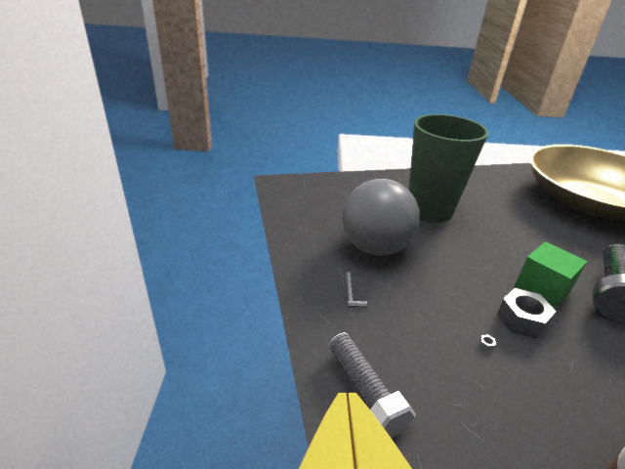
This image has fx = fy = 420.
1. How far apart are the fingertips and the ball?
That's about 7.2 in.
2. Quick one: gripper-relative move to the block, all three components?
Move the gripper 6.5 in right, 0.6 in up and 6.0 in forward.
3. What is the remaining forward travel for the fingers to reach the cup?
Something like 9.0 in.
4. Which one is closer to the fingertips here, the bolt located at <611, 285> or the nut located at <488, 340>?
The nut is closer.
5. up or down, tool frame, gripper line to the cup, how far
Shift 3.9 in up to line up.
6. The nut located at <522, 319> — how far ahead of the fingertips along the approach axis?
5.0 in forward.
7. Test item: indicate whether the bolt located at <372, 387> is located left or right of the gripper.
My answer: right.
